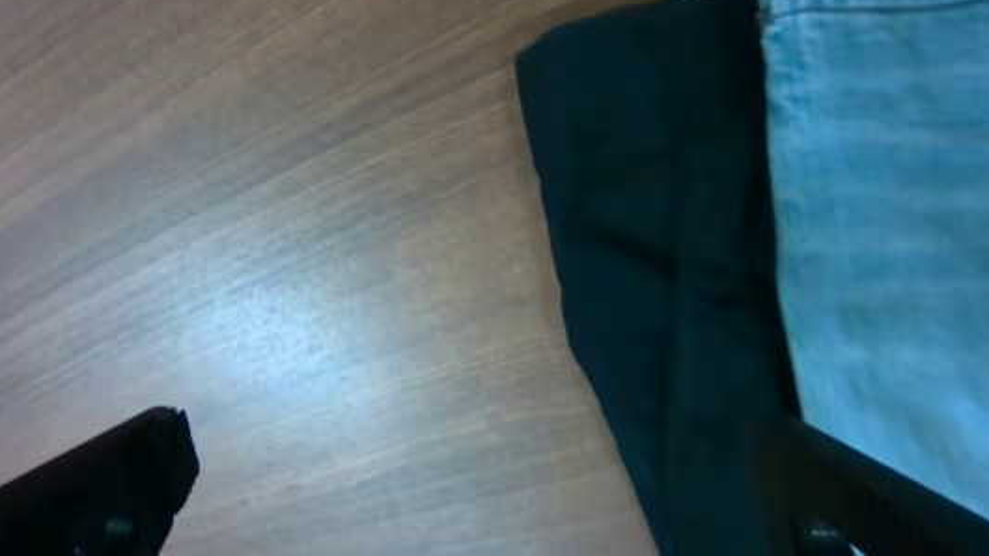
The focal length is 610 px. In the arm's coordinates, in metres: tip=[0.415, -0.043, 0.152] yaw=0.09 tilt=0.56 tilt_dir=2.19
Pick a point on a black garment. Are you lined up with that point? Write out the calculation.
Black garment: at (639, 79)
Where the gripper would land: (584, 327)
Offset right in the image ≈ 0.021 m
Offset up in the image ≈ 0.091 m
Image right, in the arm's axes = (cos(yaw), sin(yaw)) = (cos(0.09), sin(0.09)) = (0.996, 0.090)
Image up, in the arm's axes = (-sin(yaw), cos(yaw)) = (-0.090, 0.996)
Move = offset right · image right + offset up · image up = 0.021 · (0.996, 0.090) + 0.091 · (-0.090, 0.996) = (0.013, 0.093) m
Goal = tip + move = (0.415, -0.043) + (0.013, 0.093) = (0.428, 0.050) m
Length of the move = √(0.013² + 0.093²) = 0.094 m
Lined up (within 0.02 m)? 0.094 ≥ 0.02, so no
